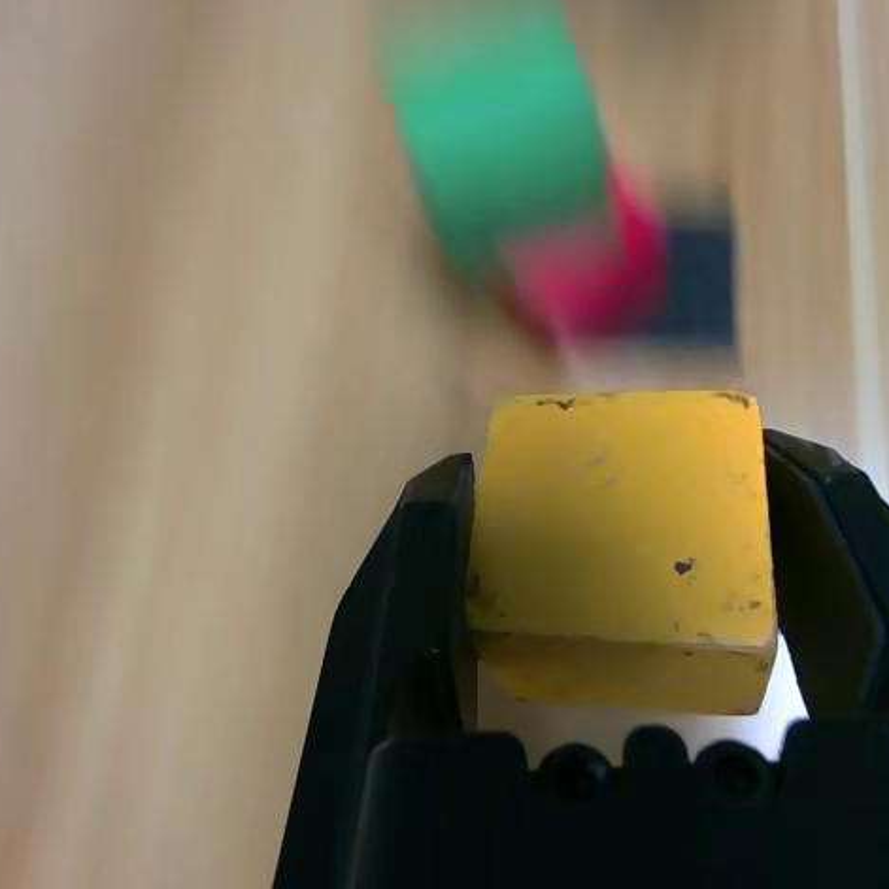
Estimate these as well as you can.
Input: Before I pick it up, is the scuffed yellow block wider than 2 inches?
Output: No
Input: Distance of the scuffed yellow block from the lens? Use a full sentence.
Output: In camera coordinates, the scuffed yellow block has a depth of 3.9 inches.
